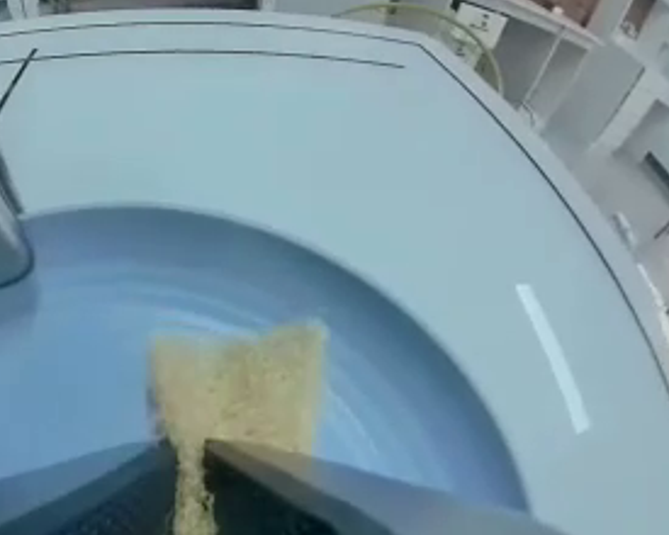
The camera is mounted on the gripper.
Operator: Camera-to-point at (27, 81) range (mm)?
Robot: 201mm.
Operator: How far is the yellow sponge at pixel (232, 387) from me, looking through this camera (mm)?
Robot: 111mm.
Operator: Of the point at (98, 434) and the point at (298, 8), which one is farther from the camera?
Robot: The point at (298, 8).
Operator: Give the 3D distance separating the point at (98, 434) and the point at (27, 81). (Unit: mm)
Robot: 282mm.
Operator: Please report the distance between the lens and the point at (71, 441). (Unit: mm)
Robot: 97mm.
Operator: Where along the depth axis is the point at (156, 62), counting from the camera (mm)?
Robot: 256mm.
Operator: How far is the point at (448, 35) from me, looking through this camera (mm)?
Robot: 1735mm.
